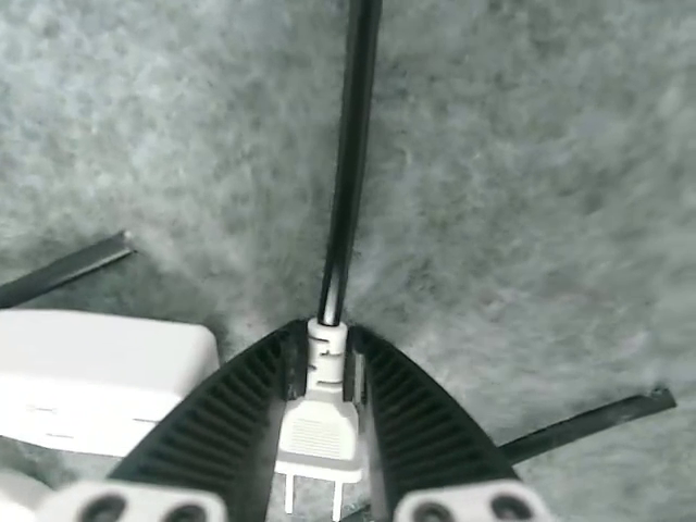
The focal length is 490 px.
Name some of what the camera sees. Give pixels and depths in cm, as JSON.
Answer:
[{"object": "held plug", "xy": [318, 429], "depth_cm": 11.6}, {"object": "side socket block", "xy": [98, 376], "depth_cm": 9.6}]

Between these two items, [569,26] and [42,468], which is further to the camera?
[42,468]

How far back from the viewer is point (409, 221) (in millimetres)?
105

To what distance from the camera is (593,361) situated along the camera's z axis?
0.390ft

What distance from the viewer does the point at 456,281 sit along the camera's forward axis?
0.111 m

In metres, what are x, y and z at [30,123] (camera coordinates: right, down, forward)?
(-0.067, -0.028, 0.100)

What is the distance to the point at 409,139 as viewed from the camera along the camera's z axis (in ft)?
0.323

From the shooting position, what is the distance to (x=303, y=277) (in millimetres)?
112

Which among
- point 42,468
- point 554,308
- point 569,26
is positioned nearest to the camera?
point 569,26

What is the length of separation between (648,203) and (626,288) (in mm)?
20

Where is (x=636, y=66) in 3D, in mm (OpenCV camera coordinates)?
(52, -36, 91)

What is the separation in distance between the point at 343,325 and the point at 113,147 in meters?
0.062

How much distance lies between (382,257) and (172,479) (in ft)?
0.192

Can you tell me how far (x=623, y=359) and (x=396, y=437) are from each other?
6.4 centimetres

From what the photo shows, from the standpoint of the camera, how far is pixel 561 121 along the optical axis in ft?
0.315

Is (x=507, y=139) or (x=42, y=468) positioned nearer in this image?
(x=507, y=139)

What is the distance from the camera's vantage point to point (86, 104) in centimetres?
9.8

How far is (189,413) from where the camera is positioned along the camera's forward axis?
92mm
